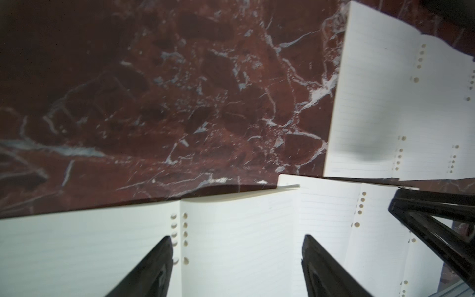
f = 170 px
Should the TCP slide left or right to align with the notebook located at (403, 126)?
right

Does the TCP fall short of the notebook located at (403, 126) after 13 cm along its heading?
yes

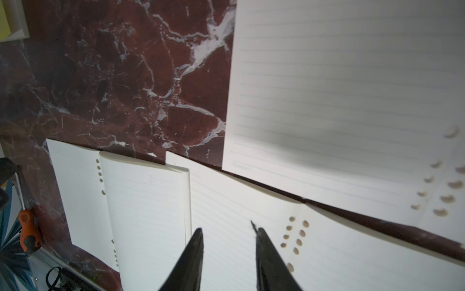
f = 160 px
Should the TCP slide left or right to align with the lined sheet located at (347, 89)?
right

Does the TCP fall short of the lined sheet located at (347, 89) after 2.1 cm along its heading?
yes

